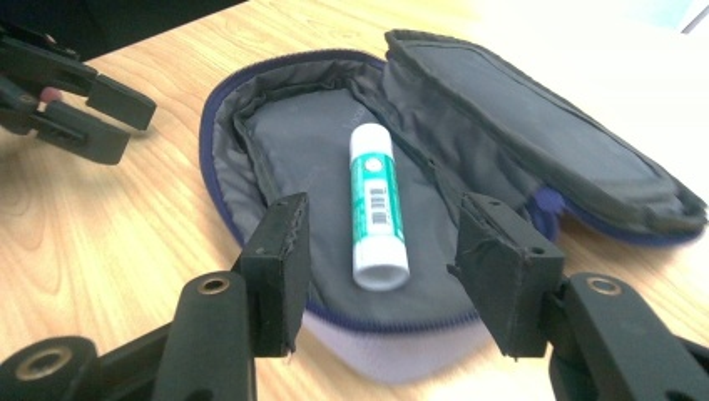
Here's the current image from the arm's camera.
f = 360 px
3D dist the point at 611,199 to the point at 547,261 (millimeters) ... 103
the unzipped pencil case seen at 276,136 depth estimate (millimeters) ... 248
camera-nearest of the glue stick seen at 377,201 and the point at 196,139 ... glue stick seen at 377,201
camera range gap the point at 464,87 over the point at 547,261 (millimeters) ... 149
